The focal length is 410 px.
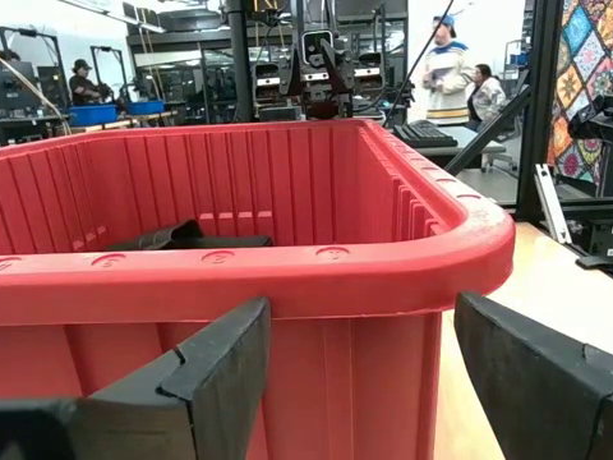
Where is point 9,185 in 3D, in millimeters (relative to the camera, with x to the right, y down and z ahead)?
(-330, -49, 467)

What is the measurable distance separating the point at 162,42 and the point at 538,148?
5944 millimetres

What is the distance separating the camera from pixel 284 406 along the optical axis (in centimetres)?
14.5

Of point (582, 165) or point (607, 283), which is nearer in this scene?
point (607, 283)

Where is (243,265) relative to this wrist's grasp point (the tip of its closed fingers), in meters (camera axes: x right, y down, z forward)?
(-0.032, -0.010, 0.012)

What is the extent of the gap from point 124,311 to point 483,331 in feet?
0.32

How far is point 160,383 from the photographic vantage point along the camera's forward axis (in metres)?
0.06

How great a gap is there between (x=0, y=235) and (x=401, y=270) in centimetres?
49.1

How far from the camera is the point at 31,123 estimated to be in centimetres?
362.7

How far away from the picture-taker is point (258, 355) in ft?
0.31

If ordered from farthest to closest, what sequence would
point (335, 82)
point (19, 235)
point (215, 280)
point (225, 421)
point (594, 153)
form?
1. point (594, 153)
2. point (335, 82)
3. point (19, 235)
4. point (215, 280)
5. point (225, 421)

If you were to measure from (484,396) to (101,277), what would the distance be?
10.5 cm

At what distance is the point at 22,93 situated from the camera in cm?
371.5

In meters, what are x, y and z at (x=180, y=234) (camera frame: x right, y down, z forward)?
(-0.190, 0.007, 0.633)

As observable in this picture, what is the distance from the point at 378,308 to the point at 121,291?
7.4cm

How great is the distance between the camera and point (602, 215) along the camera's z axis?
722 millimetres

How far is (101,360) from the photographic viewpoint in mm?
136

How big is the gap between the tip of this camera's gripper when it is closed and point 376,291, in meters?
0.01

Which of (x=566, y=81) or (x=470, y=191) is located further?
(x=566, y=81)

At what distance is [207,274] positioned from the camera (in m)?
0.12

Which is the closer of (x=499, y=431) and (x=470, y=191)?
(x=499, y=431)

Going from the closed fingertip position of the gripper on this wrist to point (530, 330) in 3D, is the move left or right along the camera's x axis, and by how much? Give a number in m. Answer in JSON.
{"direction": "right", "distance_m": 0.029}

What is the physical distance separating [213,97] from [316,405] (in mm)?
6122

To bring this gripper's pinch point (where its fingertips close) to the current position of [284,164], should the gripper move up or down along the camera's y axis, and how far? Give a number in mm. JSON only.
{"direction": "up", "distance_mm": 123}

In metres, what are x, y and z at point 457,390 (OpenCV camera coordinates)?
(0.129, 0.137, 0.346)

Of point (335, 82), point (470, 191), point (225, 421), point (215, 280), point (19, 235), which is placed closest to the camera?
point (225, 421)

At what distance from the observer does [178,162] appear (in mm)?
661
